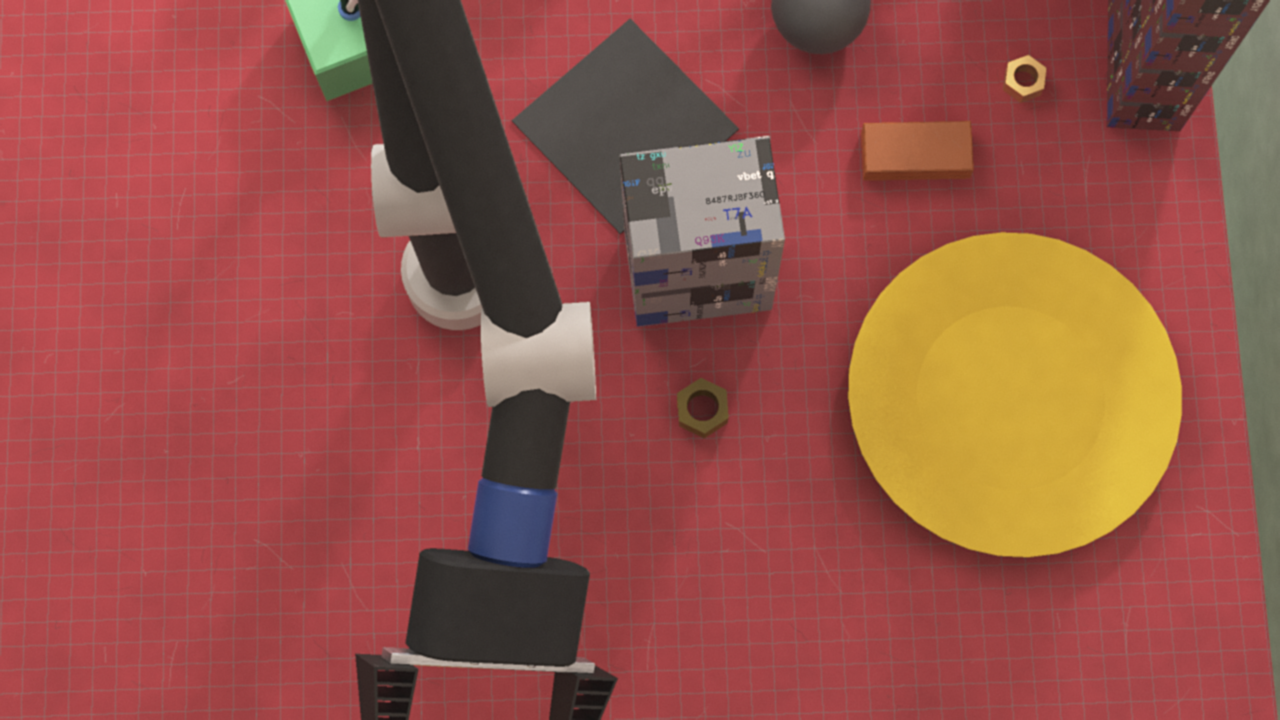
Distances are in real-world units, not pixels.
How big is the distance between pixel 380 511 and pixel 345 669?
0.341 feet

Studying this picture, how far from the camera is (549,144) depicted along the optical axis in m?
1.440

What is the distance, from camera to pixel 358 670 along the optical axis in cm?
113.6

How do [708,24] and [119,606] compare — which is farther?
[708,24]

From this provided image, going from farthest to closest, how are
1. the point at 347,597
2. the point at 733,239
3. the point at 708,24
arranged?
the point at 708,24
the point at 347,597
the point at 733,239

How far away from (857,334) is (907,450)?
0.283ft

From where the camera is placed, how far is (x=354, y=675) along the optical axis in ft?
4.461

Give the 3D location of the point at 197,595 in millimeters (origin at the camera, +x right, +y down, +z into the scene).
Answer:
(-285, 152, 1373)

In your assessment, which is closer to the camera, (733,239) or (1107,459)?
(733,239)

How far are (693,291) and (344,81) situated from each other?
0.287 meters

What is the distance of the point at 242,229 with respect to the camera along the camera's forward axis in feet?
4.696

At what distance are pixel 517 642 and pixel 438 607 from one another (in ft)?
0.162

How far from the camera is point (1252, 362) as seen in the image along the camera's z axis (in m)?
2.106

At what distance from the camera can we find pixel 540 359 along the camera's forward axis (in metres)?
1.125

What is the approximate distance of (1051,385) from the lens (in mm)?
1395

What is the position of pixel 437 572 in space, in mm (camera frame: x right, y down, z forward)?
(-107, 112, 1125)

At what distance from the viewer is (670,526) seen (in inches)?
54.33
